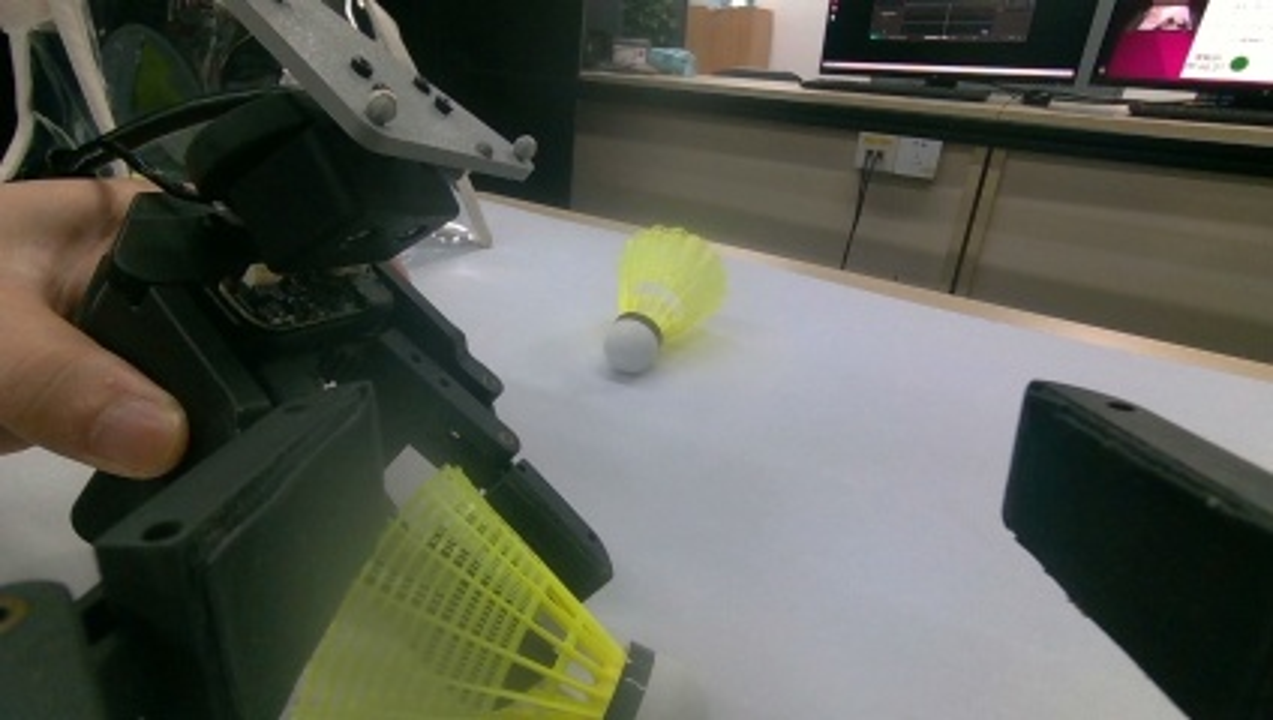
Q: Teleop here, how wide is the shuttlecock at (671, 265) so I can set the jaws? Round it. Answer in a sentence.
A: To fit around the shuttlecock at (671, 265), the fingers should spread 5 cm.
